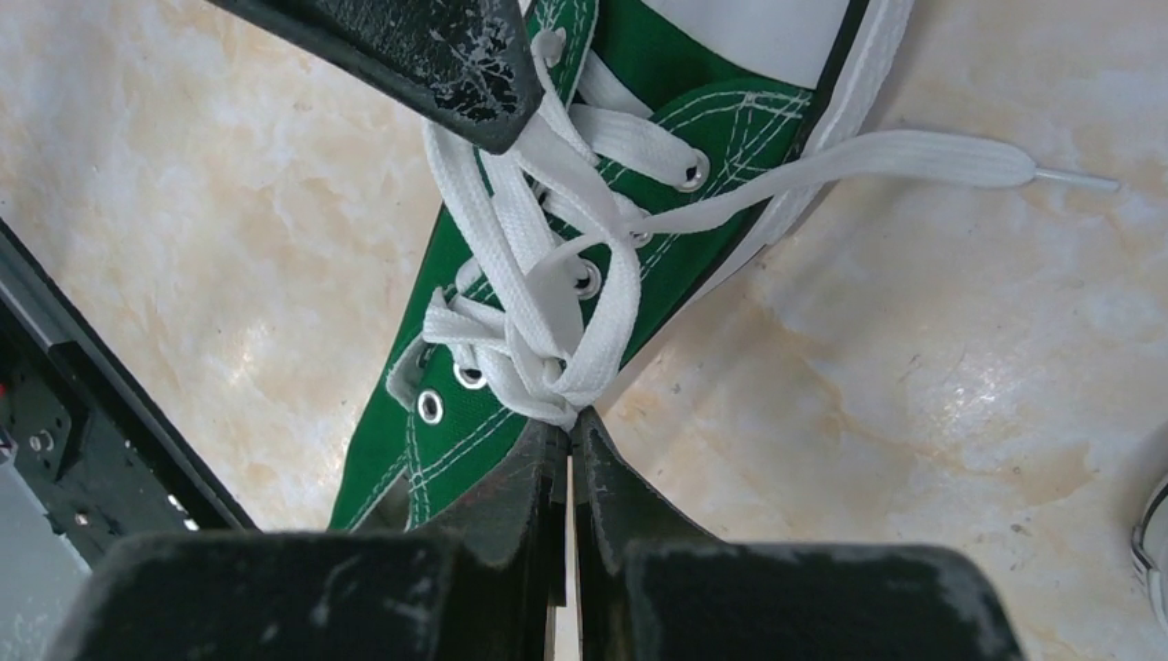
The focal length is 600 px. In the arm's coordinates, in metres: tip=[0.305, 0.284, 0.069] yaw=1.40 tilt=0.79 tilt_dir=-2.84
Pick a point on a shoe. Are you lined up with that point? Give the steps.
Shoe: at (675, 154)
Spot straight below the gripper: (639, 369)
Offset right in the picture ≈ 0.026 m
Offset up in the picture ≈ 0.062 m
Picture right, in the arm's axes = (cos(yaw), sin(yaw)) = (cos(1.40), sin(1.40)) = (0.170, 0.985)
Picture up, in the arm's axes = (-sin(yaw), cos(yaw)) = (-0.985, 0.170)
Move = offset right × picture right + offset up × picture up = 0.026 × (0.170, 0.985) + 0.062 × (-0.985, 0.170) = (-0.057, 0.036) m
Target = tip + move = (0.305, 0.284) + (-0.057, 0.036) = (0.248, 0.320) m
Distance to move = √((-0.057)² + 0.036²) = 0.067 m
Lined up (within 0.02 m)? 0.067 ≥ 0.02, so no
